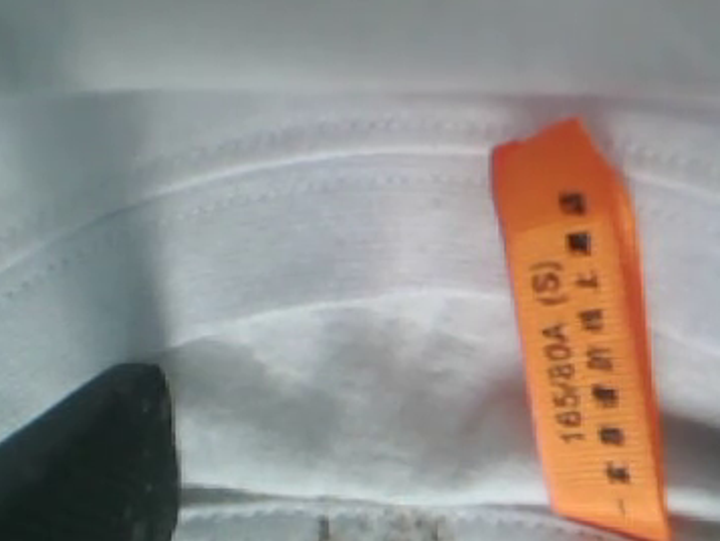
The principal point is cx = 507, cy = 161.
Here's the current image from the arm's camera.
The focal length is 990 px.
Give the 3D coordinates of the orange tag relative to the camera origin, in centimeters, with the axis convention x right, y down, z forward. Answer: [0.6, 0.6, 10.4]
